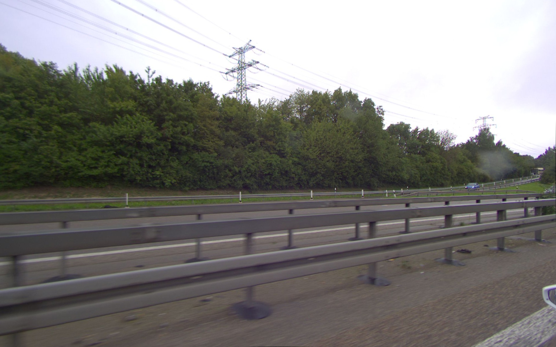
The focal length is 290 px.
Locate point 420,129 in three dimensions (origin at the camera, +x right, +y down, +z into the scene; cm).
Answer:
(3415, -1082, 6912)

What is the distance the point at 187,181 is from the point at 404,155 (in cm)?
5112

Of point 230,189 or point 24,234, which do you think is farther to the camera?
point 230,189

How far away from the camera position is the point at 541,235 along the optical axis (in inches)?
297

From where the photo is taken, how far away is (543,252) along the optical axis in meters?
5.89

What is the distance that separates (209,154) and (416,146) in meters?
52.4

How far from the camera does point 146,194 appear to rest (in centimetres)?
2359

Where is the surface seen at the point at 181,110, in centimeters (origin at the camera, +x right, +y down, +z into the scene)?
(-1064, -680, 3086)

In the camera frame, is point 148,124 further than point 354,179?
No

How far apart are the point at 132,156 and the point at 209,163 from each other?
7886 millimetres

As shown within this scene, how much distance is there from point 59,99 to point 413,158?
207ft

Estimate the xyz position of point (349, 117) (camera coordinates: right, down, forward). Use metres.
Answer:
(11.79, -9.52, 48.67)

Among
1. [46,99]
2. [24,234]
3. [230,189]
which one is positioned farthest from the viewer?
[230,189]

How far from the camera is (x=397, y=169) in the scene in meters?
55.8

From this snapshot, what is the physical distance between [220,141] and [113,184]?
12216 millimetres

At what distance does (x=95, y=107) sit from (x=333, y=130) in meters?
31.2

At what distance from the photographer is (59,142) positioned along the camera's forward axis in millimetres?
24466

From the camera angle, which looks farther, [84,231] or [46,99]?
[46,99]

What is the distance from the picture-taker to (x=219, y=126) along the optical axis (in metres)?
36.1

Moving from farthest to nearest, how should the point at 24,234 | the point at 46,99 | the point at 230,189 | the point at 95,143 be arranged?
the point at 230,189, the point at 95,143, the point at 46,99, the point at 24,234

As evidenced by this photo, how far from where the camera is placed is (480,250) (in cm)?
595

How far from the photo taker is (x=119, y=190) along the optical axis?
26318mm

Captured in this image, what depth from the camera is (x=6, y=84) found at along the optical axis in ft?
76.8
